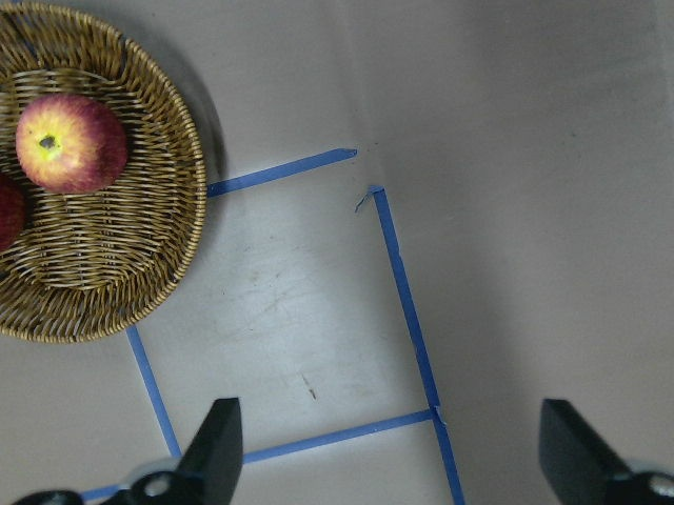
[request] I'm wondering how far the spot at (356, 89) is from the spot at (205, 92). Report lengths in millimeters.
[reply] 119 millimeters
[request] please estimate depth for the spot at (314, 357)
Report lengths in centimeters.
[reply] 42.2 centimeters
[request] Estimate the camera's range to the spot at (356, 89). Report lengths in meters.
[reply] 0.383 meters
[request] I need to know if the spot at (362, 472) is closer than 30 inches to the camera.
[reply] Yes
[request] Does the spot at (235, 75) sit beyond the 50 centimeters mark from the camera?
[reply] No
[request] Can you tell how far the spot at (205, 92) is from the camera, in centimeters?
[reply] 38.7 centimeters
